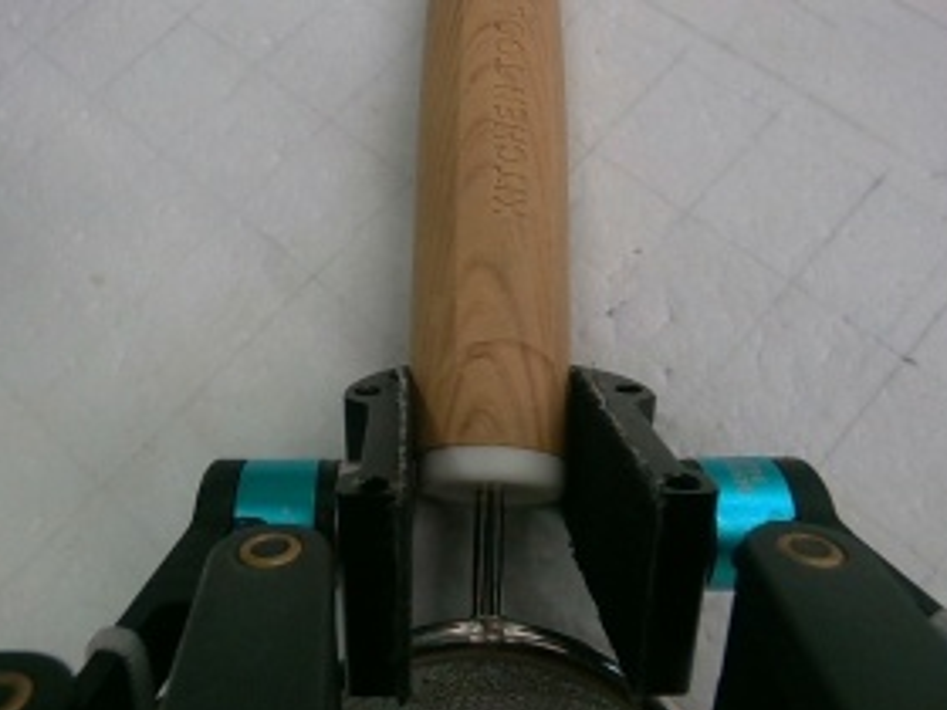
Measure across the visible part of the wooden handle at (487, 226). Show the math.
Actual size ≈ 1.9 cm
Edges: (417, 226), (566, 226)
Size in pixels = 566 − 417 = 149 px
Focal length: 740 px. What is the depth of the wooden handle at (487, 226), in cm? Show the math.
Depth = focal length × actual size ÷ size in pixels = 740 × 1.9 ÷ 149 = 9.4 cm
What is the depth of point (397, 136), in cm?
12.9
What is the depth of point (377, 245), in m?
0.123
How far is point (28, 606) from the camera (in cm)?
11.0
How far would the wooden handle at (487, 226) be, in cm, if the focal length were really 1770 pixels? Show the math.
Depth = focal length × actual size ÷ size in pixels = 1770 × 1.9 ÷ 149 = 22.6 cm
